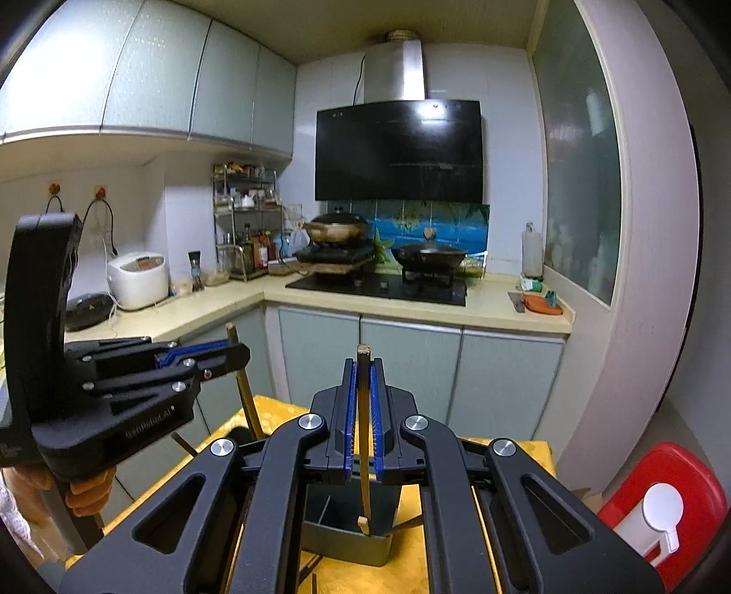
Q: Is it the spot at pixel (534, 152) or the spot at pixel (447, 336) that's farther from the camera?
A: The spot at pixel (534, 152)
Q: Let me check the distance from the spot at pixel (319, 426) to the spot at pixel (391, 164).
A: Roughly 135.6 cm
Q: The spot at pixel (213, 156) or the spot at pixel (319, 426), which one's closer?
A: The spot at pixel (319, 426)
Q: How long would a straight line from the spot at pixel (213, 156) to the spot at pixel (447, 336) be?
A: Roughly 137.3 cm
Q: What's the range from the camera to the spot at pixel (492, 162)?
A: Roughly 117.7 cm
